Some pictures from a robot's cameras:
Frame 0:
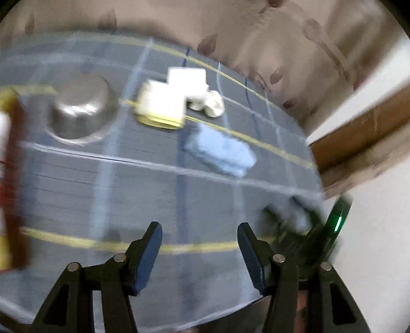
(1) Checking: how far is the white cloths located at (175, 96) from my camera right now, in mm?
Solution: 290 mm
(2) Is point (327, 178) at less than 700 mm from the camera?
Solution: Nope
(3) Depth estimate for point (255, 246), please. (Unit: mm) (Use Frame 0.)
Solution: 84 mm
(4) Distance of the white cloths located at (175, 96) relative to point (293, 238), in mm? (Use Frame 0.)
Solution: 326 mm
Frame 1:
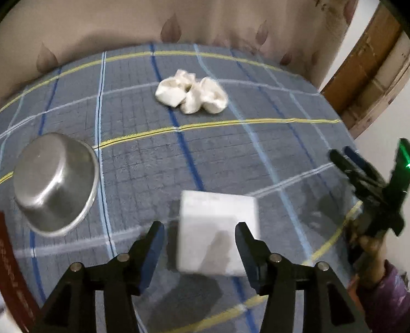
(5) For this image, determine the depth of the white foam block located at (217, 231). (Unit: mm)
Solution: 126 mm
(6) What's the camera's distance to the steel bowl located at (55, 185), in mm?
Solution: 103 mm
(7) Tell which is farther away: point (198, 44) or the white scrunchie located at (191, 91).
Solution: Point (198, 44)
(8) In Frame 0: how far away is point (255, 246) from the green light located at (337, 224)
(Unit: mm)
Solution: 202 mm
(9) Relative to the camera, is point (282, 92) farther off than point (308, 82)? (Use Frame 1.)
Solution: Nope
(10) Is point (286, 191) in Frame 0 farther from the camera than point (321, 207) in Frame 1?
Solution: Yep
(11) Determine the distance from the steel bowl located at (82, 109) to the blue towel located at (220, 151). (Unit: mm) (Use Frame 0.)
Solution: 235 mm
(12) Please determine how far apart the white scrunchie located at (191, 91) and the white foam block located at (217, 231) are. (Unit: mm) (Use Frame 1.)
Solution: 182 mm
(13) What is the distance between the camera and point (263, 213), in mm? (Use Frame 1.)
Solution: 180 mm
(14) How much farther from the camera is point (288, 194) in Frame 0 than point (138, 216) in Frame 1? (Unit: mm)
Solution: 251 mm
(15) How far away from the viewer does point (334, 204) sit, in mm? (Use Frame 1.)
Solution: 220 mm
